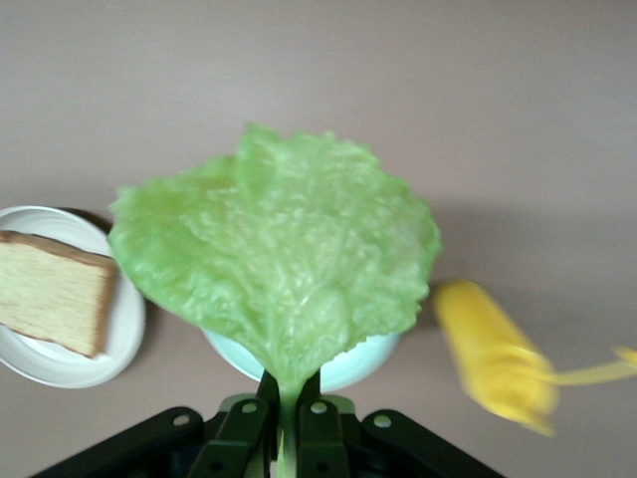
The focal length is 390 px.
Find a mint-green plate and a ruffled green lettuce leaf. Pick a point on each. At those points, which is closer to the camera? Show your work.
Mint-green plate: at (358, 363), depth ≈ 37.6 cm
Ruffled green lettuce leaf: at (279, 269), depth ≈ 12.7 cm
Comparison: 12.7 < 37.6
Closer to the camera: ruffled green lettuce leaf
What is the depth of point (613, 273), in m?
0.352
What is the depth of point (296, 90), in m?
0.347
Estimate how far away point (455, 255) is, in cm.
36.4
